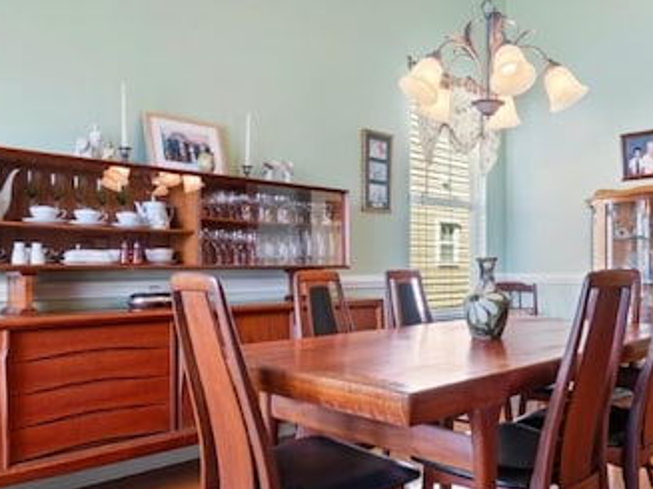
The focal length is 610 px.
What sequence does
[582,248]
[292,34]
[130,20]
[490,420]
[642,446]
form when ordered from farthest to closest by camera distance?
[582,248] > [292,34] > [130,20] > [642,446] > [490,420]

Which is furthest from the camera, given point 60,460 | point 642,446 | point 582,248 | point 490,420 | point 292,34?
point 582,248

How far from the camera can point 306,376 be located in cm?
156

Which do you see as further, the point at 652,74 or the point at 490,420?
the point at 652,74

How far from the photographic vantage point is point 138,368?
282 cm

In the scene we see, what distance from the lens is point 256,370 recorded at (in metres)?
1.72

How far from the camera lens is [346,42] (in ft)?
14.0

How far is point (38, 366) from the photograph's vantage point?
102 inches

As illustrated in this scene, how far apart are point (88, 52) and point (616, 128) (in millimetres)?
3591

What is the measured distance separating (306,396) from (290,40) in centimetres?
296

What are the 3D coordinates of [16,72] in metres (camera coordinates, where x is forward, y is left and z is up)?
(3.08, 1.38, 0.78)

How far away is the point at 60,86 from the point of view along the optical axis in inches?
126

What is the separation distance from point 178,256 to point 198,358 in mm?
1746

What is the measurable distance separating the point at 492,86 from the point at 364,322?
173 centimetres

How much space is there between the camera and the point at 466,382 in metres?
1.40

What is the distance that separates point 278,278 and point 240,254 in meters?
0.39

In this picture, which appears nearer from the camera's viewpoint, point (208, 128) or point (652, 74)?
point (208, 128)

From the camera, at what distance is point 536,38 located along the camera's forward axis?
5.04 meters

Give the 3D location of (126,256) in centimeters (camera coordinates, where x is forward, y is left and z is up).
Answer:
(317, 94, -6)

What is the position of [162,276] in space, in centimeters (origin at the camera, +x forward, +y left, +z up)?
(349, 86, -18)

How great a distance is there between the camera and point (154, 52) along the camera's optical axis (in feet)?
11.4

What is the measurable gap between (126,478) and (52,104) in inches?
73.4

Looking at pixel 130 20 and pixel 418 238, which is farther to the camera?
pixel 418 238
